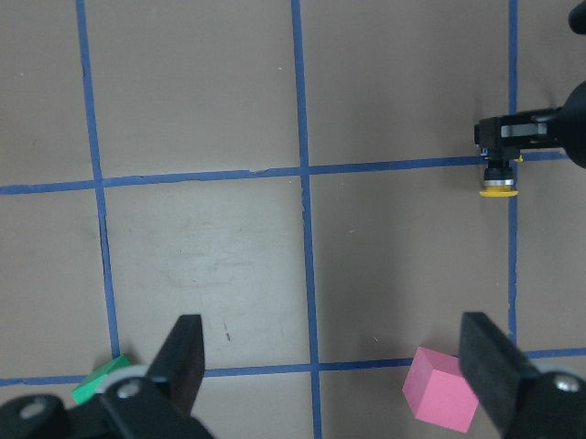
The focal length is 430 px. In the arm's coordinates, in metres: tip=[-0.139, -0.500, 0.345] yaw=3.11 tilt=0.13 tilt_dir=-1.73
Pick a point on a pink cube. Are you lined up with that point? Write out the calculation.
Pink cube: at (440, 397)
Going straight down, the gripper lands at: (312, 229)
Error right in the picture ≈ 0.133 m
Error up in the picture ≈ -0.176 m
Picture right, in the arm's axes = (cos(yaw), sin(yaw)) = (cos(3.11), sin(3.11)) = (-1.000, 0.032)
Picture up, in the arm's axes = (-sin(yaw), cos(yaw)) = (-0.032, -1.000)
Move = error right * picture right + error up * picture up = 0.133 * (-1.000, 0.032) + (-0.176) * (-0.032, -1.000) = (-0.127, 0.180) m
Goal = tip + move = (-0.139, -0.500) + (-0.127, 0.180) = (-0.266, -0.320) m
Length of the move = sqrt((-0.127)^2 + 0.180^2) = 0.220 m
Lined up (within 0.02 m)? 0.220 >= 0.02, so no
